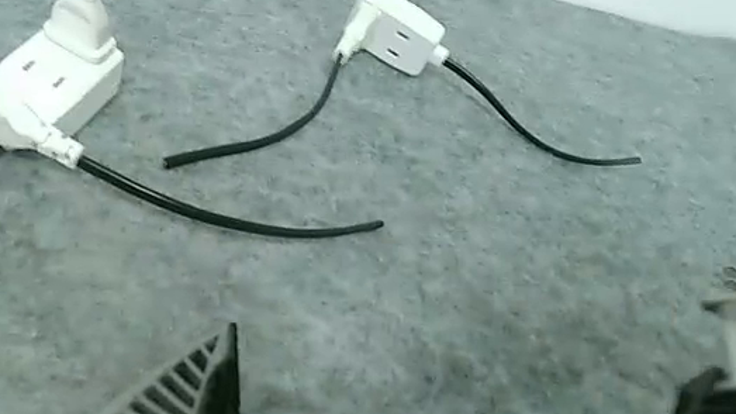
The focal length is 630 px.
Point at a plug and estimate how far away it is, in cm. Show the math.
Pixel: (387, 27)
Opposite edges: (351, 17), (445, 57)
Span in the image = √((445 - 351)² + (57 - 17)²) = 102 px
True span ≈ 5.7 cm
Distance from the camera = focal length · true span / span in the image = 630 · 5.7 / 102 = 35.2 cm
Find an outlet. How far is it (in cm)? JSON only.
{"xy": [65, 88], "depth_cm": 22.4}
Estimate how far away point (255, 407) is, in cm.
19.6
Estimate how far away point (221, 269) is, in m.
0.224
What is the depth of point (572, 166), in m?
0.361
